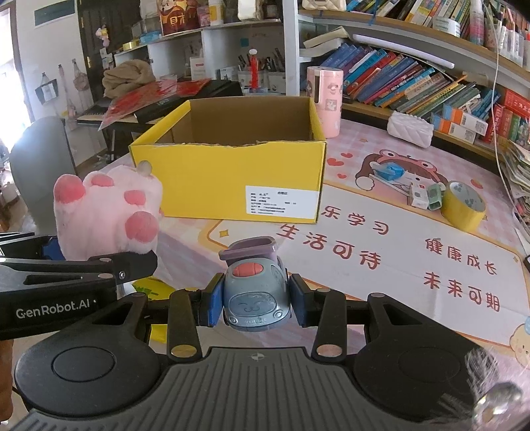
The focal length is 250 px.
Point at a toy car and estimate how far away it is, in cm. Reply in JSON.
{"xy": [256, 303], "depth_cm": 11.4}
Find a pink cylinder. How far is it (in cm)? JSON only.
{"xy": [324, 81], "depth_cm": 44.6}
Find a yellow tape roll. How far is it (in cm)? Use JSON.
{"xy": [462, 205], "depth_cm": 27.8}
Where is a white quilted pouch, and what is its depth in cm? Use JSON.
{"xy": [413, 129], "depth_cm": 48.9}
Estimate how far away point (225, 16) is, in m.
0.714
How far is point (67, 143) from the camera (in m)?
0.884
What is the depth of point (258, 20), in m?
0.605
